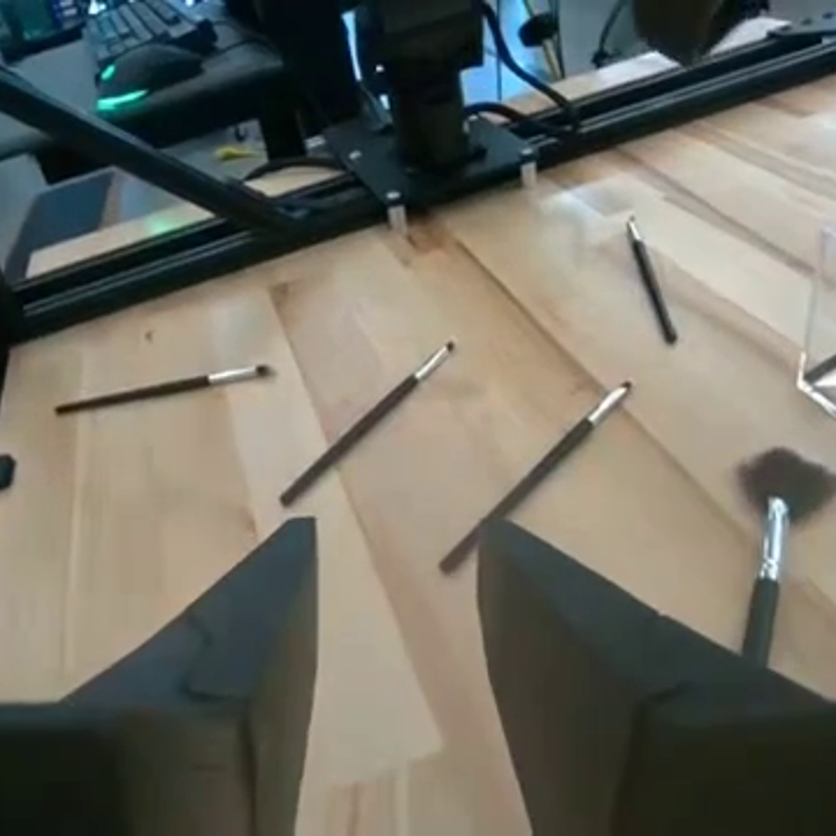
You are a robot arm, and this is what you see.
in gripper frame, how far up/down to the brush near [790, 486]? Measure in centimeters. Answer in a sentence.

It's 7.4 cm down in the gripper's frame.

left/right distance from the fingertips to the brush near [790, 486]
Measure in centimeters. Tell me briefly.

17.3 cm to the right, approximately.

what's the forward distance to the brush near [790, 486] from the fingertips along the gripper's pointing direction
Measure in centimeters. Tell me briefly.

17.6 cm along the approach axis.

